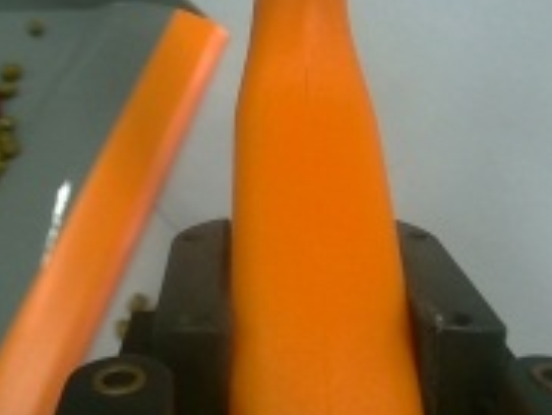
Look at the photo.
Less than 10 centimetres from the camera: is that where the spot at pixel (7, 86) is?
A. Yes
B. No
B
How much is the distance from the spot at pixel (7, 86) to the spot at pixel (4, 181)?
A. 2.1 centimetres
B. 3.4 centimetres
B
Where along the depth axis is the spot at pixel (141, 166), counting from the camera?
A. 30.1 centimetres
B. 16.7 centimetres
B
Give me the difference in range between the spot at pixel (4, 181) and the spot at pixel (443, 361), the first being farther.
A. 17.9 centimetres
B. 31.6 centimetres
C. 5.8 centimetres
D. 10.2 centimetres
D
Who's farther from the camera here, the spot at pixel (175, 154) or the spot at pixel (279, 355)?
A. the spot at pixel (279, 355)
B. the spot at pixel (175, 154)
B
